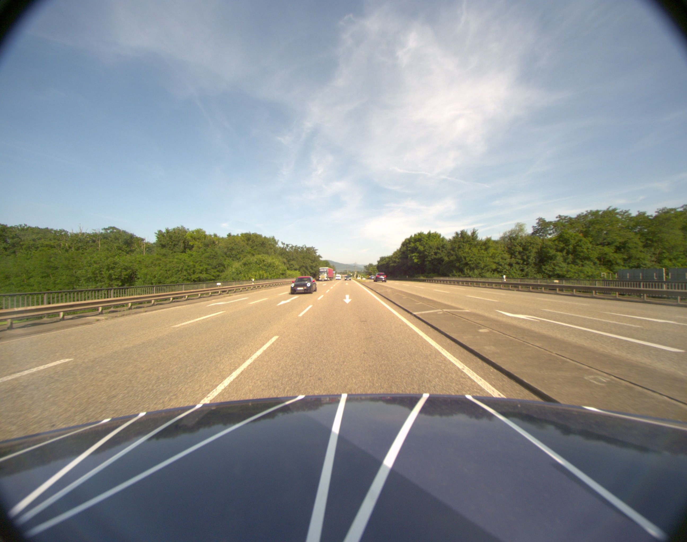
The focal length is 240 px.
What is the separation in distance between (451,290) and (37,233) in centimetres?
12512

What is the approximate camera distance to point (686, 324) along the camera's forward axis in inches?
298

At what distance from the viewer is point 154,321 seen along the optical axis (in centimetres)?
953

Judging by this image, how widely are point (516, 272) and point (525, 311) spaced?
39528mm

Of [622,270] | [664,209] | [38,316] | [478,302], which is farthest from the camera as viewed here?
[664,209]

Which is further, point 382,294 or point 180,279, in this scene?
point 180,279

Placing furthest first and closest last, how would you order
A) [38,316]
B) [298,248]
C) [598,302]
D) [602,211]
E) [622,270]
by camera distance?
[298,248] > [602,211] > [622,270] > [598,302] > [38,316]

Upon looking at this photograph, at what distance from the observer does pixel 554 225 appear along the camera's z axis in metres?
44.6

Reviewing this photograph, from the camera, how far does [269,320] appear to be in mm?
9041

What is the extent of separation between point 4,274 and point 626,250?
121 m

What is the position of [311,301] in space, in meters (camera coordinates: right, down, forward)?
(-2.05, 1.69, 14.87)

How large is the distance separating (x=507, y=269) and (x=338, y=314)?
44.1 m

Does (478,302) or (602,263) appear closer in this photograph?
(478,302)

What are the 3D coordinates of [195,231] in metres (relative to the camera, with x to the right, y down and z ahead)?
(-42.23, -11.90, 68.16)

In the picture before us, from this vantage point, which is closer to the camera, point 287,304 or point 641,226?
point 287,304

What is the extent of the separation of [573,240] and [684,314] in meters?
40.5

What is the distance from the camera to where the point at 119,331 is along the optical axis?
788 cm

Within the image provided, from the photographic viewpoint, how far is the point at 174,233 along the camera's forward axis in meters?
73.4

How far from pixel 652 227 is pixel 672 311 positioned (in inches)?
1860

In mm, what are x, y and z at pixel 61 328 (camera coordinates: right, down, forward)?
(-9491, 1848, 8090)

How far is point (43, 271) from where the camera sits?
1862 inches

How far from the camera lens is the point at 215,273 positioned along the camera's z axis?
5089cm

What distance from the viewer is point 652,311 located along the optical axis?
10.3m
